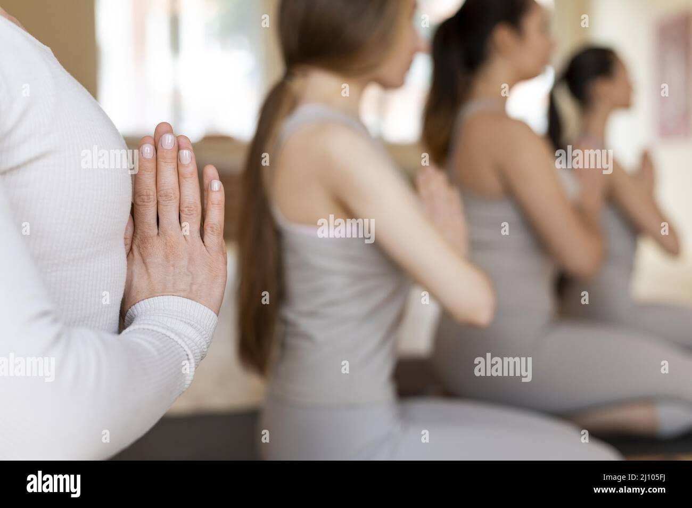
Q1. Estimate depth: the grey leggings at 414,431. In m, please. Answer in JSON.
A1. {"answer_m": 1.584}

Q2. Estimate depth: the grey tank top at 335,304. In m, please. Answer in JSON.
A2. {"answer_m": 1.590}

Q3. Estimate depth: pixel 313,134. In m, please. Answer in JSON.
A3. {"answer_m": 1.546}

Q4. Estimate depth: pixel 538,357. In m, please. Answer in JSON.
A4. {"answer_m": 2.027}

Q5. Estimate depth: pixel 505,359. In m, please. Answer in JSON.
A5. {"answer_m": 2.033}

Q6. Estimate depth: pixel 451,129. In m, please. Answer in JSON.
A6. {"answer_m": 2.167}

